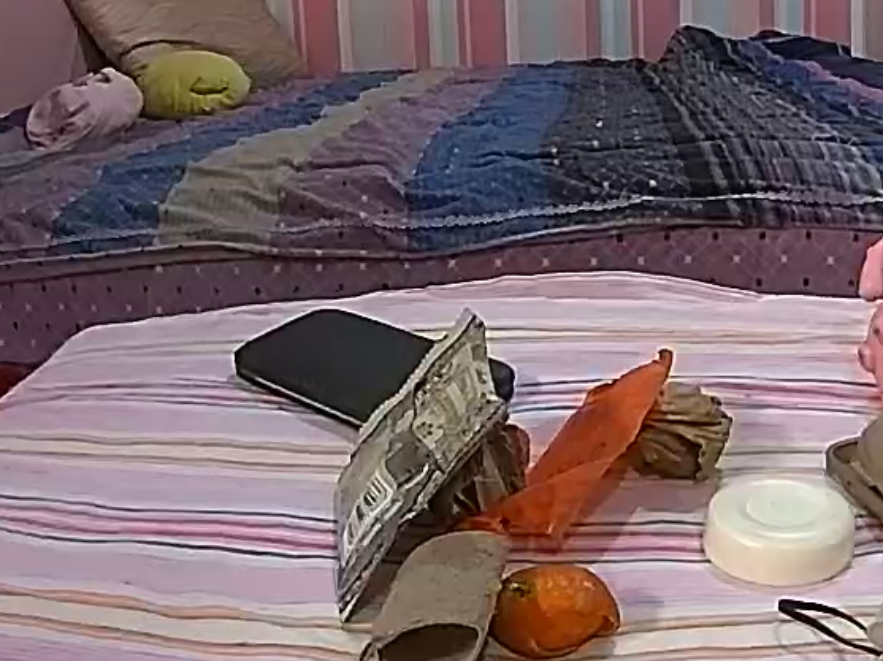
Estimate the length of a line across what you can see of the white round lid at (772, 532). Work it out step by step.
Physical span ≈ 5.8 cm
Edge pixels: (703, 532), (855, 532)
Span in the image = 855 - 703 = 152 px
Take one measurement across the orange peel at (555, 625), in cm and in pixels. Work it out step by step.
Physical span ≈ 3.2 cm
Edge pixels: (555, 563), (555, 660)
Span in the image = 660 - 563 = 97 px
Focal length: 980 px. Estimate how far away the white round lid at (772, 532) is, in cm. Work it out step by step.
Depth = focal length * physical span / span in the image = 980 * 5.8 / 152 = 37.4 cm
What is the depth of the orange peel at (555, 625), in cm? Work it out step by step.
Depth = focal length * physical span / span in the image = 980 * 3.2 / 97 = 32.3 cm
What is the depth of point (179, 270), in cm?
109.9
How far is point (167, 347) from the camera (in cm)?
59.0
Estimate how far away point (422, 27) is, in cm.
284.6
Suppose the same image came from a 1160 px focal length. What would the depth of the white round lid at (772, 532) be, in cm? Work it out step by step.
Depth = focal length * physical span / span in the image = 1160 * 5.8 / 152 = 44.3 cm
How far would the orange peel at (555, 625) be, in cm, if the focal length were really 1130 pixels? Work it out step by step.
Depth = focal length * physical span / span in the image = 1130 * 3.2 / 97 = 37.3 cm
